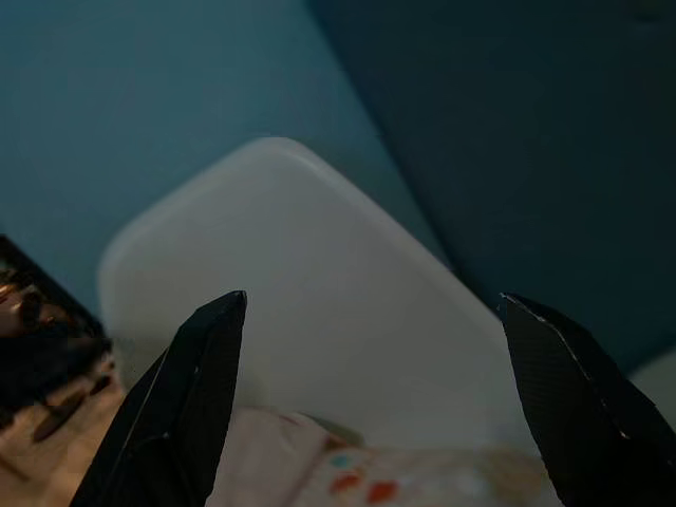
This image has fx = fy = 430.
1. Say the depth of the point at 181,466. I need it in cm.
Maybe 7.1 centimeters.
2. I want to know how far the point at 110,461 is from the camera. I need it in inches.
Looks like 2.5 inches.
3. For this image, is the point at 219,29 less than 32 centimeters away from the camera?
no
